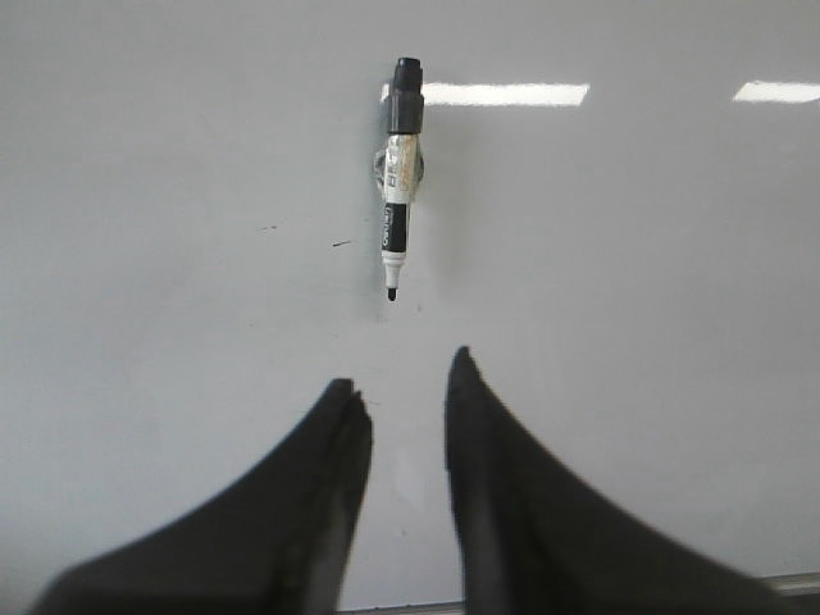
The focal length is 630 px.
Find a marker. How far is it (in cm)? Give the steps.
Location: (405, 101)
Edges: (389, 299), (411, 57)
Size in the image = √((411 − 389)² + (299 − 57)²) = 243 px
Real size ≈ 13.7 cm
Distance from the camera = focal length × real size ÷ size in the image = 630 × 13.7 ÷ 243 = 35.5 cm
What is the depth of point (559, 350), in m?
0.413
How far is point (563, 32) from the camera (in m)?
0.371
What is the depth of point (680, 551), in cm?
6.8
